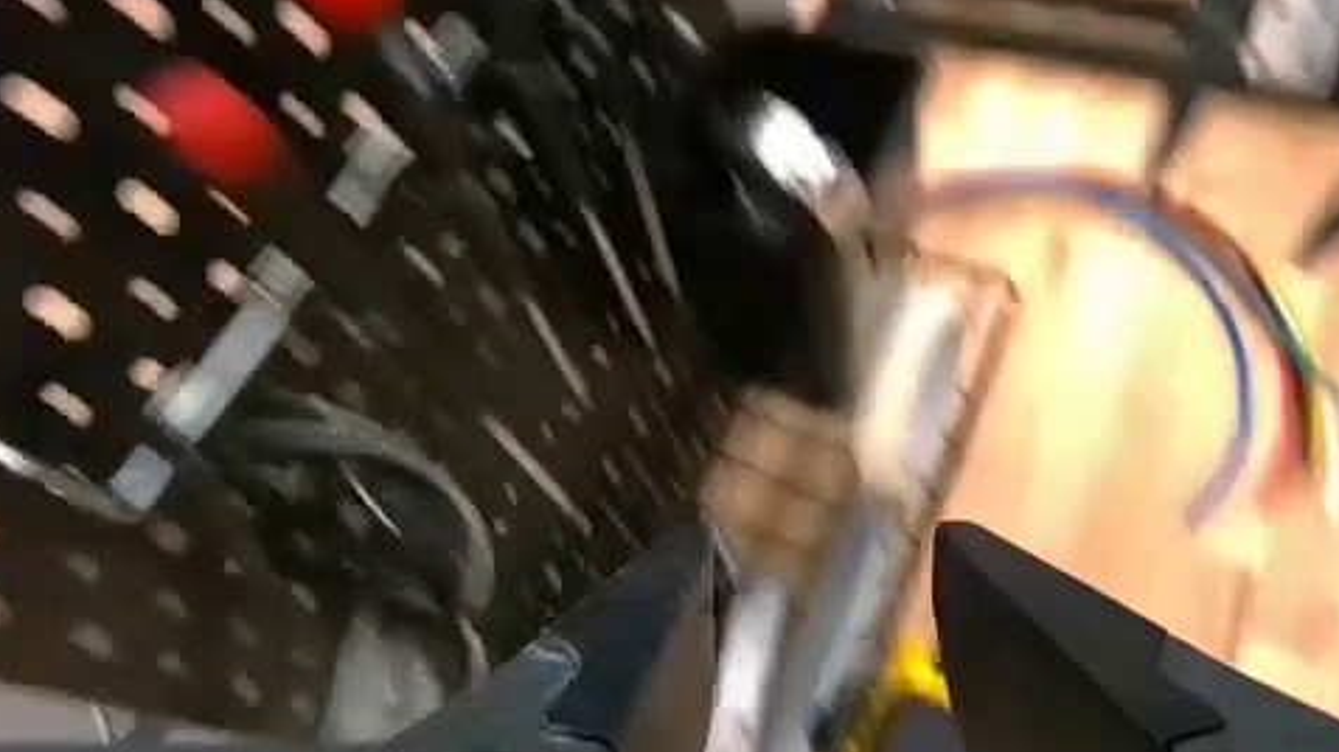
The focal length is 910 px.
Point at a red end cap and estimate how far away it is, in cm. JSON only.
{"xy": [220, 127], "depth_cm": 17.4}
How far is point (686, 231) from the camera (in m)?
0.335
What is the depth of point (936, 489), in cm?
50.0
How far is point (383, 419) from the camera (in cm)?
23.6
